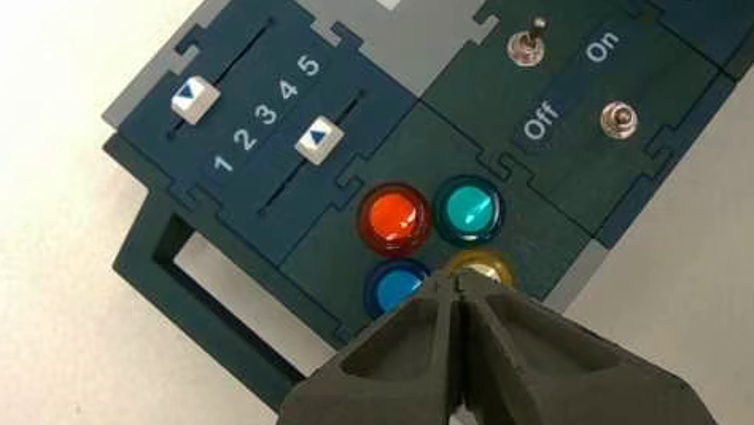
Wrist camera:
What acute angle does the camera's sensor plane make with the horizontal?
6°.
